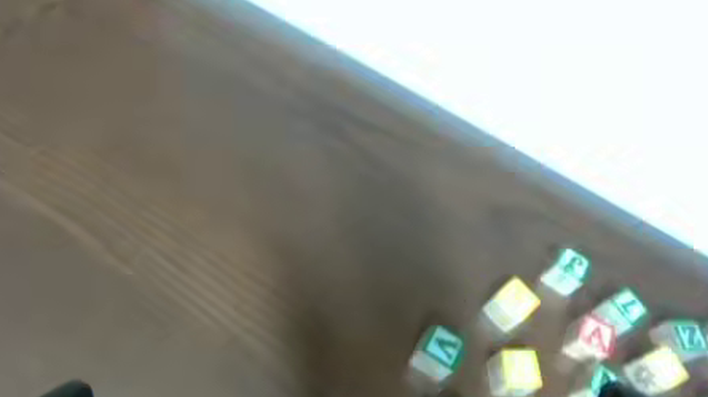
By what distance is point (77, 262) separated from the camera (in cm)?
40.5

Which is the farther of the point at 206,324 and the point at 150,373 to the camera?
the point at 206,324

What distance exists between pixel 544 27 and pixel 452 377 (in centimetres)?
32.5

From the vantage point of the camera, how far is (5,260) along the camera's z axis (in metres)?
0.39

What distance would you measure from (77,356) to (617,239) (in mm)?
515

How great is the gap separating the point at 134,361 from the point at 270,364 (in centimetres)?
10.0

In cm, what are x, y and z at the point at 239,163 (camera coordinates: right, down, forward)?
(-10.9, -3.3, 49.5)

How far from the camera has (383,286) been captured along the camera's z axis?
45.3cm

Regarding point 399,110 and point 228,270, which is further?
point 399,110

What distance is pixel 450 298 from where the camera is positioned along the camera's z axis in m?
0.46

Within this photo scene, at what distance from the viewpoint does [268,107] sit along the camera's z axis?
0.54 m

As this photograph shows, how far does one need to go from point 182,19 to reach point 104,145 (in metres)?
0.20

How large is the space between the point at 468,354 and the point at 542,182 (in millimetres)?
227

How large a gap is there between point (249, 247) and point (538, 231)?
0.29 meters

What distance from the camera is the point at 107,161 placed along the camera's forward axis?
464 mm

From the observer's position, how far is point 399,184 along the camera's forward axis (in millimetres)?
523

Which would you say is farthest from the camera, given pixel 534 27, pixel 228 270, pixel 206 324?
pixel 534 27

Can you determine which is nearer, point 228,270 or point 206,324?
point 206,324

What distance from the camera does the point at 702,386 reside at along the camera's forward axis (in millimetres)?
465

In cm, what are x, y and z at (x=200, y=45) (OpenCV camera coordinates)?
(-16.9, -16.7, 57.3)

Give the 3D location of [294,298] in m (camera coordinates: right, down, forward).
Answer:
(-0.050, 0.084, 0.428)

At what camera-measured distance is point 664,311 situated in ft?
1.65

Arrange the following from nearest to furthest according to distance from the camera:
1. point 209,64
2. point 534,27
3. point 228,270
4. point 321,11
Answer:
point 228,270 < point 534,27 < point 209,64 < point 321,11
